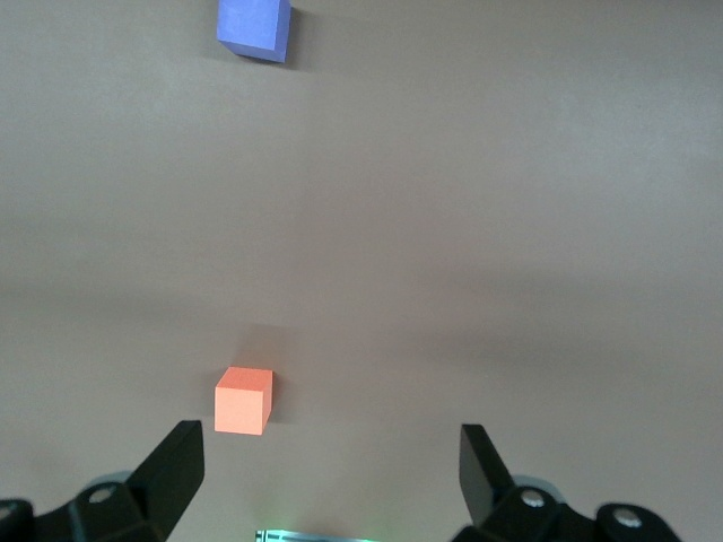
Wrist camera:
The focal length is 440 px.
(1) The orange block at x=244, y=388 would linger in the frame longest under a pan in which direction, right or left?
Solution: left
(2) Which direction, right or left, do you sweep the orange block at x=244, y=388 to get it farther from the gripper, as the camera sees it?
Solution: left
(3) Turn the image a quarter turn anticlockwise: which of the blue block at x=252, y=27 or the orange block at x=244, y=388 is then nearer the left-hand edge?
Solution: the blue block
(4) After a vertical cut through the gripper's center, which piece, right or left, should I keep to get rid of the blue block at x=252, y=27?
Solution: right
